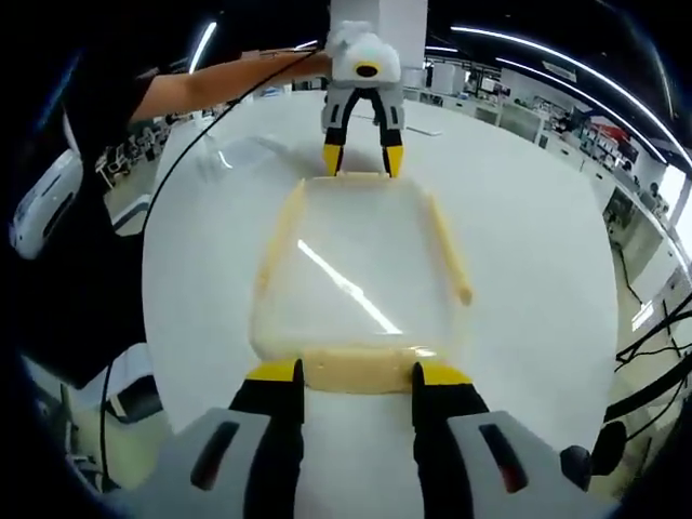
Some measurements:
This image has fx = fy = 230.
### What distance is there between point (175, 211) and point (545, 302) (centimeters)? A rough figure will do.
45 centimeters

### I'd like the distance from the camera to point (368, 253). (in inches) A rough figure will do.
Close to 7 inches.

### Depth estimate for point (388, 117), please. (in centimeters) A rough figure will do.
I'd estimate 23 centimeters.

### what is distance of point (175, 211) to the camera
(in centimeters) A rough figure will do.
Estimated at 24 centimeters.

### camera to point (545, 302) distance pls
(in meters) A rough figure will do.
About 0.15 meters from the camera.

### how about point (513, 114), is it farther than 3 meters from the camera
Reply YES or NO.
NO

